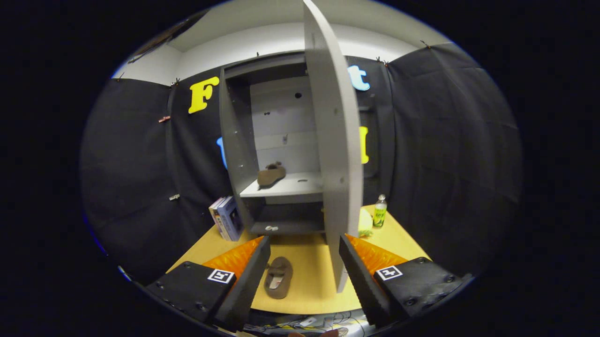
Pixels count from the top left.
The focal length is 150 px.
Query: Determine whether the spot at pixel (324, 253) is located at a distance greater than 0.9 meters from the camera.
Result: nope
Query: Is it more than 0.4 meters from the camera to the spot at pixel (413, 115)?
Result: yep
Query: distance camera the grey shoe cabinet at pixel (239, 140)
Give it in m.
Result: The grey shoe cabinet at pixel (239, 140) lies at roughly 0.566 meters from the camera.
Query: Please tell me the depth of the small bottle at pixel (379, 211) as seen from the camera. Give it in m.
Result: The image puts the small bottle at pixel (379, 211) at a depth of 0.610 meters.
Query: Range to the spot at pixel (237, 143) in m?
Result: From the viewpoint of this photo, the spot at pixel (237, 143) is 0.549 meters away.
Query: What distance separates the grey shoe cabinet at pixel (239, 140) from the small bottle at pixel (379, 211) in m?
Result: The distance separating the grey shoe cabinet at pixel (239, 140) and the small bottle at pixel (379, 211) is roughly 0.693 meters.
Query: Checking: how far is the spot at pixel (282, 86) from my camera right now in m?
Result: The camera sees the spot at pixel (282, 86) at a depth of 0.651 meters.
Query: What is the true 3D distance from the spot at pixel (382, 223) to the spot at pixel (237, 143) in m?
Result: The direct distance between the spot at pixel (382, 223) and the spot at pixel (237, 143) works out to 0.746 meters.
